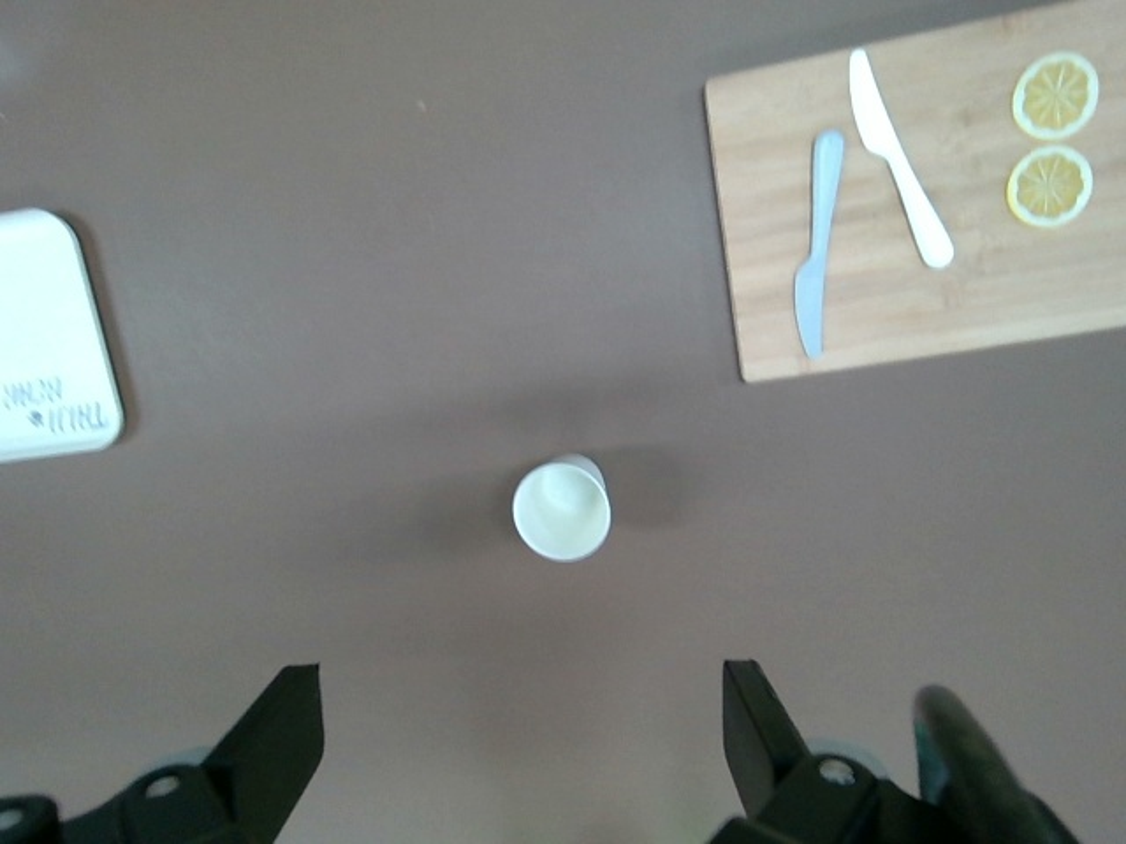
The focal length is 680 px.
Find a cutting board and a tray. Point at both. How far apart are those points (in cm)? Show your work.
Cutting board: pixel (915, 283), depth: about 53.7 cm
Tray: pixel (53, 336), depth: about 63.3 cm
Offset in the image plane: about 76.0 cm
Depth offset = 63.3 - 53.7 = 9.6 cm
Total distance = sqrt(offset in the image plane^2 + depth offset^2) = sqrt(76.0^2 + 9.6^2) = 76.6 cm
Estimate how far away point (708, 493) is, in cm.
59.9
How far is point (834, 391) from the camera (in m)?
0.569
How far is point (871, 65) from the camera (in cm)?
51.1
